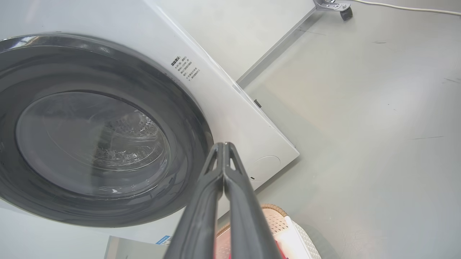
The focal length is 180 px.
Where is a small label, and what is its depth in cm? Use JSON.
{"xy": [183, 64], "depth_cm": 30.6}
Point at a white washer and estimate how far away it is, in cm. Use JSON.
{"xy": [124, 58], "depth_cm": 25.5}
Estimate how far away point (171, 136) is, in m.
0.37
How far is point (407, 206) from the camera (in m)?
0.32
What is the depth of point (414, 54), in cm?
44.2
